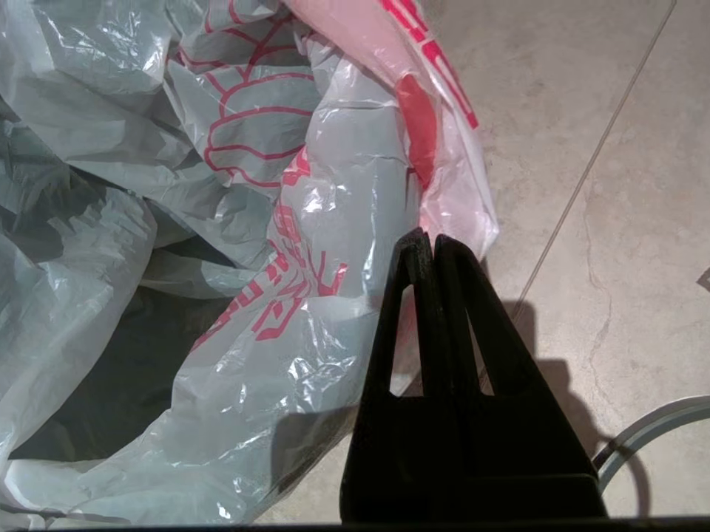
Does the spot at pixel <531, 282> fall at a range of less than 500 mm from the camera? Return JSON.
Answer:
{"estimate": true}
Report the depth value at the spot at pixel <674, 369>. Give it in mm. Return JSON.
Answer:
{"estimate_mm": 336}
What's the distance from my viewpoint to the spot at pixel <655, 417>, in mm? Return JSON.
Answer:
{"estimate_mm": 334}
